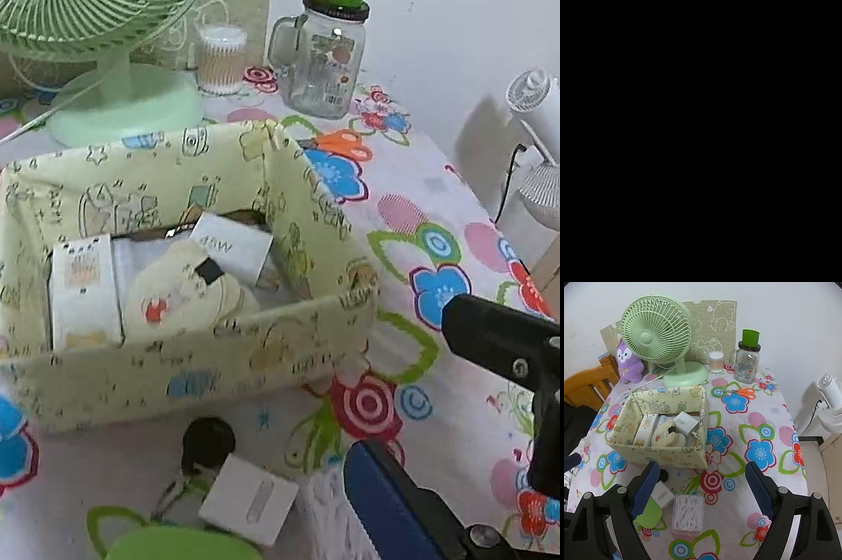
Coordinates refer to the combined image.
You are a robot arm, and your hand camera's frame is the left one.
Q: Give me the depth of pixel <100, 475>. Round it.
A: ~0.24 m.
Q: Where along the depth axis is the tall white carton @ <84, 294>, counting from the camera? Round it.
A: ~0.28 m.
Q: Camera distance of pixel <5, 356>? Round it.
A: ~0.17 m.
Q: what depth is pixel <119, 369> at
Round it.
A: ~0.20 m.
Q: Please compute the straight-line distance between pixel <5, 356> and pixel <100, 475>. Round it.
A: ~0.11 m.
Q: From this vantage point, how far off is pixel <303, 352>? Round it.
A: ~0.24 m.
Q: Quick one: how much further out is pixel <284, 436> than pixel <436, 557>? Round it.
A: ~0.21 m.
